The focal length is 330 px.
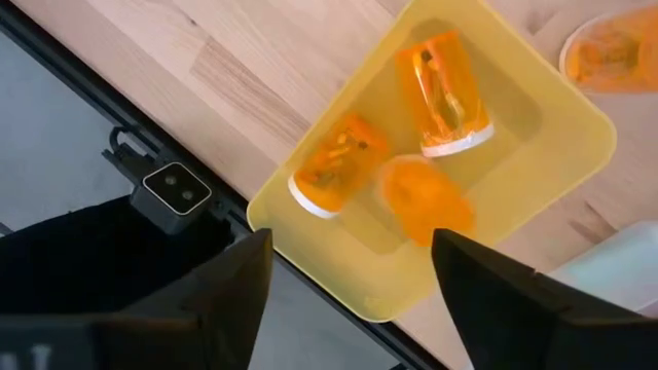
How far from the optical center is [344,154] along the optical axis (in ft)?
0.813

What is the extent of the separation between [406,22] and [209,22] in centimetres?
14.2

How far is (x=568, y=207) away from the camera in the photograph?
0.240 meters

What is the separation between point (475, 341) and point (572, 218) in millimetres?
212

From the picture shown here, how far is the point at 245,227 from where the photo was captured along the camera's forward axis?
0.949 ft

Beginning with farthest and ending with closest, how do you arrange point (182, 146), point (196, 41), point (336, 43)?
point (182, 146) → point (196, 41) → point (336, 43)

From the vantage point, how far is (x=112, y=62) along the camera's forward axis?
0.907 ft

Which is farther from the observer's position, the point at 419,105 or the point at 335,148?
the point at 335,148

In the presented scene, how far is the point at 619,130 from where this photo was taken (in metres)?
0.215

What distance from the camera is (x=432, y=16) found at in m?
0.211

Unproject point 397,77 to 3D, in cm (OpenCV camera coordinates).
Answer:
(4.8, -7.5, 23.1)

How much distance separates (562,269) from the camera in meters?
0.258

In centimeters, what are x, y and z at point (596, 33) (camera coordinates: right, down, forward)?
(15.8, -9.0, 19.4)

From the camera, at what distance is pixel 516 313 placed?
0.226 ft

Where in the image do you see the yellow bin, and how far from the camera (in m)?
(535, 154), 0.232 m

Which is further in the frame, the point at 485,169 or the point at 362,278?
the point at 362,278
